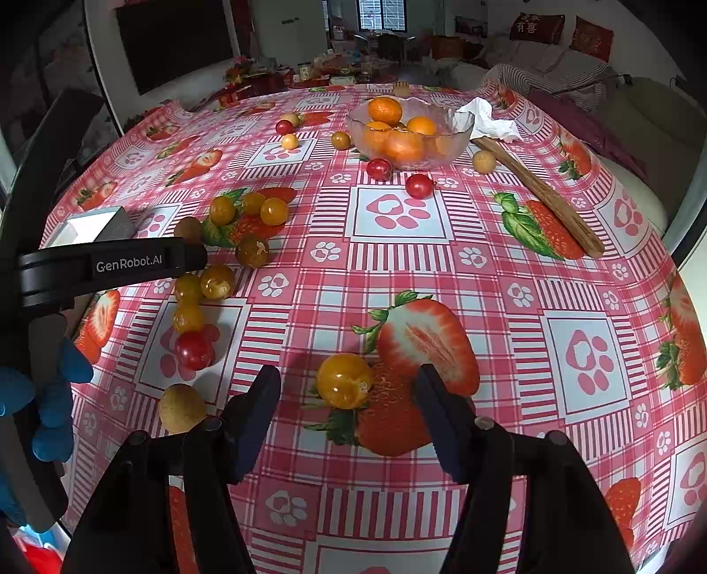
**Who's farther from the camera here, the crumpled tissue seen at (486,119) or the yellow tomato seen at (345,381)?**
the crumpled tissue

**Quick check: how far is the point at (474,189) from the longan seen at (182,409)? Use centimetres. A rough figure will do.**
~26 cm

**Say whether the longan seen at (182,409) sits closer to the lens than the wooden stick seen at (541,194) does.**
yep

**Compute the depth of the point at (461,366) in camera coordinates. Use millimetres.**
~125 mm

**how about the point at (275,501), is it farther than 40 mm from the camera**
yep

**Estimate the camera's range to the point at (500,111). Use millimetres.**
~336 mm

